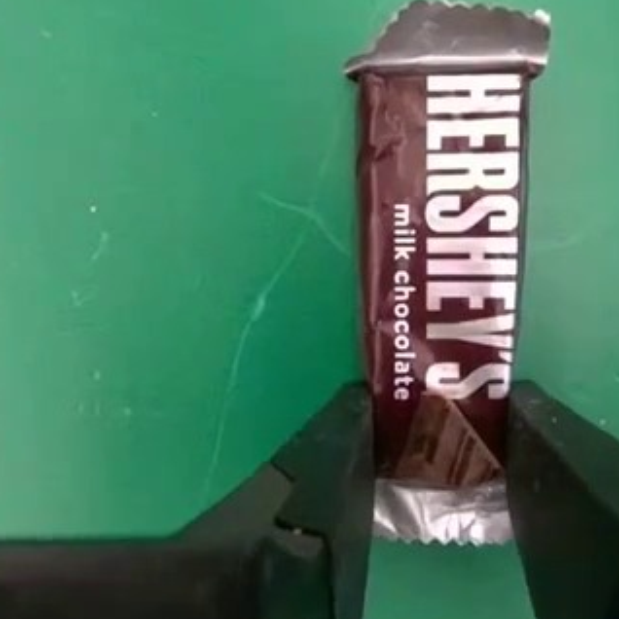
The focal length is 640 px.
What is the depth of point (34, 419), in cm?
10.1
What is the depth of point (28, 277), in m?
0.099
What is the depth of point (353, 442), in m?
0.079
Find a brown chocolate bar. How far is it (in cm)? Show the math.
Position in the image: (446, 71)
Edges: (401, 477), (453, 4)
Span in pixels = √((453 - 401)² + (477 - 4)²) = 476 px
Actual span ≈ 6.7 cm
Distance from the camera = focal length × actual span / span in pixels = 640 × 6.7 / 476 = 9.0 cm
